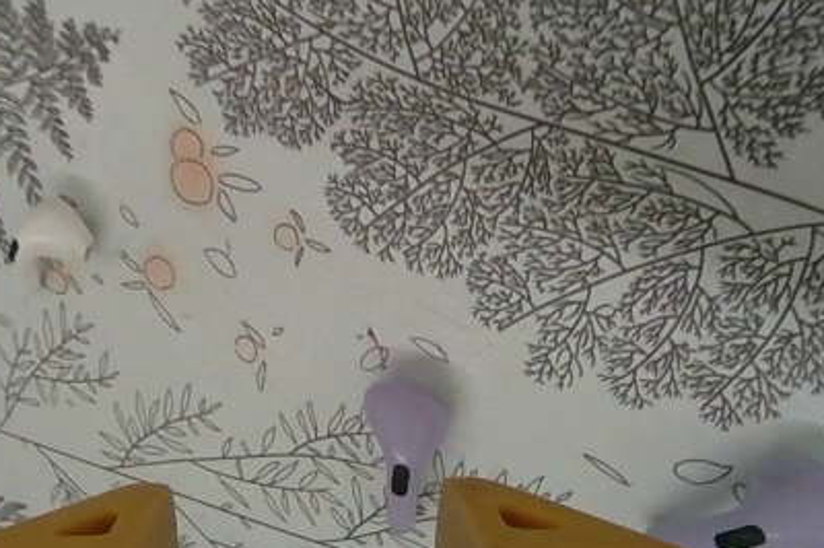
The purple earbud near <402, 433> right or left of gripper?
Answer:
right
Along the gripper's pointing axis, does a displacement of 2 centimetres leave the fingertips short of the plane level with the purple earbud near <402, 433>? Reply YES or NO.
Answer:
YES
